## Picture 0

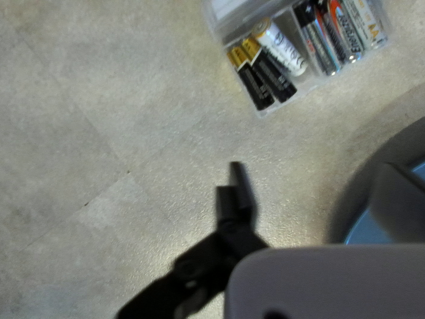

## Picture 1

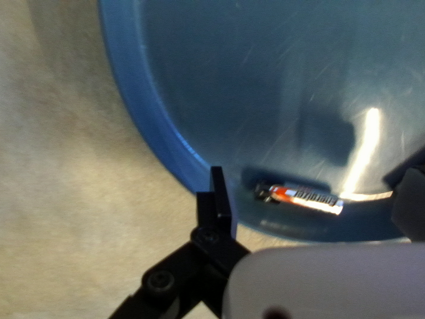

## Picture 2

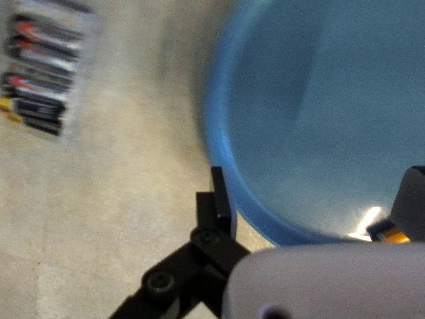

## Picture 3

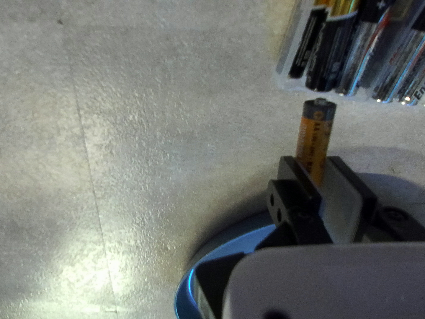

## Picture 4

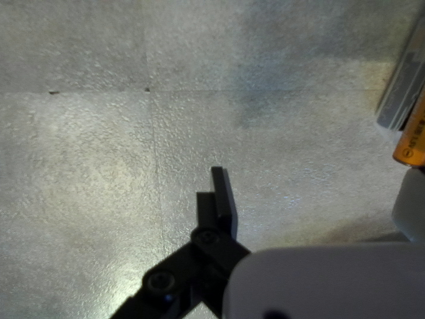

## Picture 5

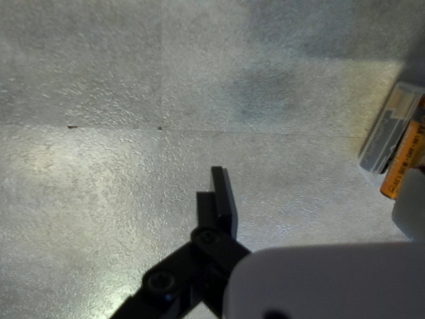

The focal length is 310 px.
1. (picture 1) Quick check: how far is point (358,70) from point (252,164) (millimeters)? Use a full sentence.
A string stretched from point (358,70) to point (252,164) would measure 72 mm.
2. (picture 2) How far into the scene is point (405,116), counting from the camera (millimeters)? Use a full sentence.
Point (405,116) is at a depth of 228 mm.
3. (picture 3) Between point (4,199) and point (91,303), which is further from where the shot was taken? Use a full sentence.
Of the pair point (91,303) and point (4,199), the one farther out is point (91,303).
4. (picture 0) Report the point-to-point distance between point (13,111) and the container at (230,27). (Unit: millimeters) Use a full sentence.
The distance from point (13,111) to the container at (230,27) is 193 mm.
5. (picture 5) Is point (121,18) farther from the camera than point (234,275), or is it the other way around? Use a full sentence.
Checking point (121,18) against point (234,275), the farther from the camera turns out to be point (121,18).
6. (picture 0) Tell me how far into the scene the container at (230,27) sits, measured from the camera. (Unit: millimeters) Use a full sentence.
The container at (230,27) sits 232 mm from the camera.
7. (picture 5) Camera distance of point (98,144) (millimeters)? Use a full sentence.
The camera sees point (98,144) at a depth of 187 mm.
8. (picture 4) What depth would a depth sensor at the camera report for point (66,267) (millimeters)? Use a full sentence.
The camera is separated from point (66,267) by 243 mm.
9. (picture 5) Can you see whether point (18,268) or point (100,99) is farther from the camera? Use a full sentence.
Seen from the camera, of point (18,268) and point (100,99) the further one is point (18,268).
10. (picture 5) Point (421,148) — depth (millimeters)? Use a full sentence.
Along the camera's viewing axis, point (421,148) is 169 mm out.
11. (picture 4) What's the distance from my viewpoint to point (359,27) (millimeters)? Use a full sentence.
The camera sees point (359,27) at a depth of 155 mm.
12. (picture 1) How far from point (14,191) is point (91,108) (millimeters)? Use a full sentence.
The real-world distance between point (91,108) and point (14,191) is approximately 76 mm.
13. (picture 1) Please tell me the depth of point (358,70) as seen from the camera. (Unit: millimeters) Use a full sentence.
The photo places point (358,70) at a depth of 165 mm.
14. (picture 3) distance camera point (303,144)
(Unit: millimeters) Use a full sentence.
As far as I can tell, point (303,144) is 152 mm from the camera.
